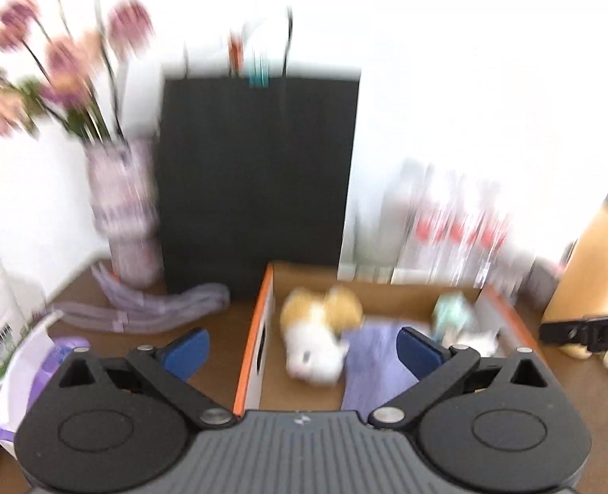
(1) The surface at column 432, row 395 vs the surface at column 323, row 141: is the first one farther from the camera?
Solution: No
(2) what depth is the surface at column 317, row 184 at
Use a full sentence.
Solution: Looking through the camera, the surface at column 317, row 184 is about 35.1 centimeters away.
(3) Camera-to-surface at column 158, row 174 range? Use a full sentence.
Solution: In camera coordinates, the surface at column 158, row 174 has a depth of 35.5 centimeters.
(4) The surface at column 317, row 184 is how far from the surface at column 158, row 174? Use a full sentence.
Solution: From the surface at column 158, row 174 to the surface at column 317, row 184 it is 21.2 centimeters.
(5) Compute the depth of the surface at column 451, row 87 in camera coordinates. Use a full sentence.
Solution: The camera is separated from the surface at column 451, row 87 by 37.9 centimeters.
